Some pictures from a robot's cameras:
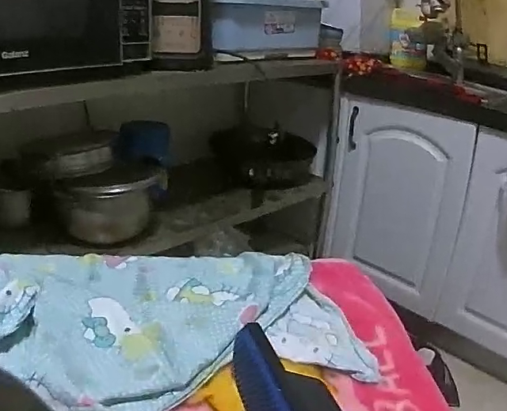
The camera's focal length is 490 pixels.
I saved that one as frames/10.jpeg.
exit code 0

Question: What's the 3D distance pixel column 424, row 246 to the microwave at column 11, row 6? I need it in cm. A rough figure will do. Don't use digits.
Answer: one hundred eighteen centimetres

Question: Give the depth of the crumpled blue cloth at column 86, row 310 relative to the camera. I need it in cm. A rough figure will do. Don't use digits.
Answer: forty-eight centimetres

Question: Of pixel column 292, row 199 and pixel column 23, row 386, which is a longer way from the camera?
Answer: pixel column 292, row 199

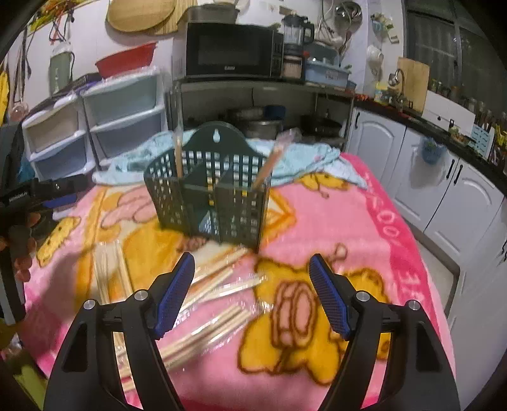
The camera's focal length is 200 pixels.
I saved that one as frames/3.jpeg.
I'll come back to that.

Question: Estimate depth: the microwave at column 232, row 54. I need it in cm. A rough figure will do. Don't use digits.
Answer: sixty-one centimetres

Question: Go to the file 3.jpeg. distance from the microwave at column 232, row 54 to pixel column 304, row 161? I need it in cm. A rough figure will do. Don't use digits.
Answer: fifty-seven centimetres

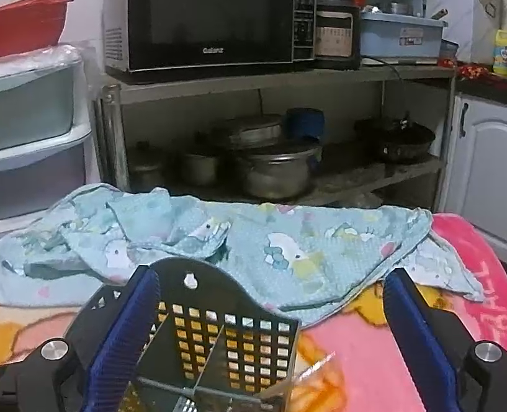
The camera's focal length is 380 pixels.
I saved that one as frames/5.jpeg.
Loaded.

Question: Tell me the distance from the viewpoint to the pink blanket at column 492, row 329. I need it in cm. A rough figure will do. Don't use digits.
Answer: thirty-eight centimetres

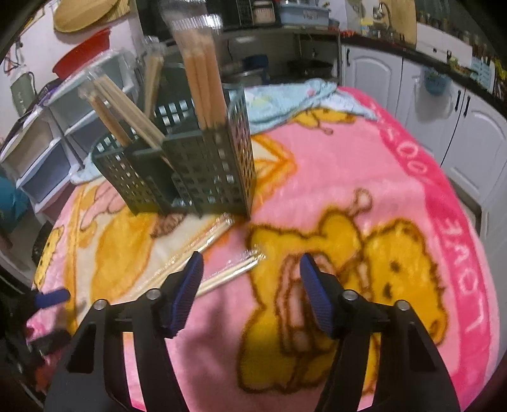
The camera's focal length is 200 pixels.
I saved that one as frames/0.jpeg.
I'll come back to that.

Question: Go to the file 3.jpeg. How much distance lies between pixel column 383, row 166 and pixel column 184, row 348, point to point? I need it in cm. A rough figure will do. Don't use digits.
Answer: one hundred forty-two centimetres

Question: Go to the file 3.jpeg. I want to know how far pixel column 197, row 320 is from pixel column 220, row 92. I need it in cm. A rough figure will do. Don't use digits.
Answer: one hundred seventeen centimetres

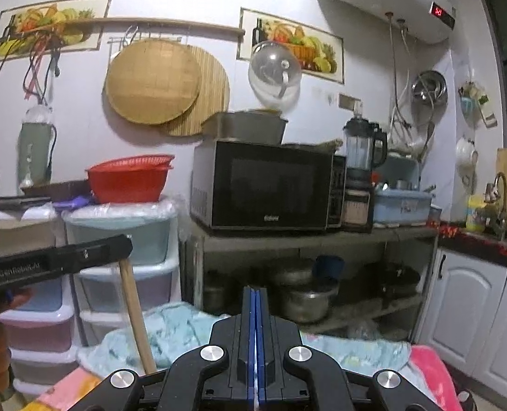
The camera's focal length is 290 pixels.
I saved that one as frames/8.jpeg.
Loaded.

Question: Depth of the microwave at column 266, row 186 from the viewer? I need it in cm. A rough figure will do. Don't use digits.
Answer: eighty-five centimetres

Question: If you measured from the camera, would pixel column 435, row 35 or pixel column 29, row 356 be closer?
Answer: pixel column 29, row 356

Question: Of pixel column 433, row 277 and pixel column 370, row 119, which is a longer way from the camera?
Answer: pixel column 370, row 119

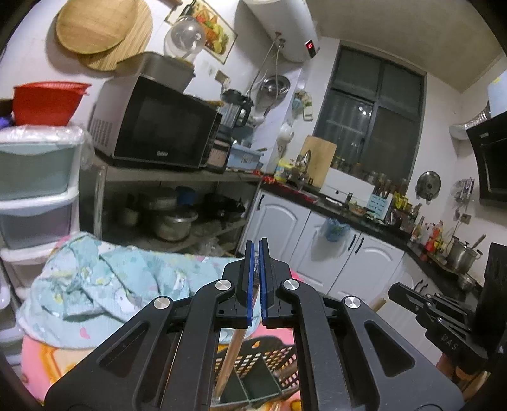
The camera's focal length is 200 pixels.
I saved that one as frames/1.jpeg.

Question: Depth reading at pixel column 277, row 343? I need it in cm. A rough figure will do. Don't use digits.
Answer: twenty-two centimetres

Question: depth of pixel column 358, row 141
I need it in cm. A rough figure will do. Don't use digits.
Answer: one hundred seventy-eight centimetres

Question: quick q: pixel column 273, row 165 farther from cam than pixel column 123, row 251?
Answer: yes

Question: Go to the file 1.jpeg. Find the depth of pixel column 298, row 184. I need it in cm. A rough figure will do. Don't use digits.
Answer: one hundred seventy-five centimetres

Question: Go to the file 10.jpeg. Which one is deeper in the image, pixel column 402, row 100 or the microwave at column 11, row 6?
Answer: pixel column 402, row 100

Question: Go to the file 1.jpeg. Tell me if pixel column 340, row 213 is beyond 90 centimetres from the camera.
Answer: yes

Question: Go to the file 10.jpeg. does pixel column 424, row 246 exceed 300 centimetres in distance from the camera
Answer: no

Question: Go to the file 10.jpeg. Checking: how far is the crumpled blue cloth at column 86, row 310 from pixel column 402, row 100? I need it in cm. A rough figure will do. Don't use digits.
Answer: one hundred six centimetres

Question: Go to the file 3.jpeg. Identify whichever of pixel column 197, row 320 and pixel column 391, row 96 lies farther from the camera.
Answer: pixel column 391, row 96

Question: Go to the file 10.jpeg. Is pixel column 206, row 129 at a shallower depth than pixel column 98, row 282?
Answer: no

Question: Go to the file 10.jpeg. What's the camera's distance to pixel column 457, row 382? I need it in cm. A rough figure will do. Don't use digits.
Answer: one hundred twenty-four centimetres

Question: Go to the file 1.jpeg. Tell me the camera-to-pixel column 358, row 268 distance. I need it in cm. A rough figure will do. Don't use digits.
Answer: one hundred twenty-four centimetres

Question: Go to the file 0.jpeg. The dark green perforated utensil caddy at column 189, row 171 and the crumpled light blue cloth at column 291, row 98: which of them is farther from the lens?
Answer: the crumpled light blue cloth

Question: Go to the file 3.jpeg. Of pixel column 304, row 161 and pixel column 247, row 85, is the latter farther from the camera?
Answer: yes

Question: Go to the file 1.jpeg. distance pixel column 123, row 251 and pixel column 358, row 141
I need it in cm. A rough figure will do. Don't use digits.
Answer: two hundred thirteen centimetres

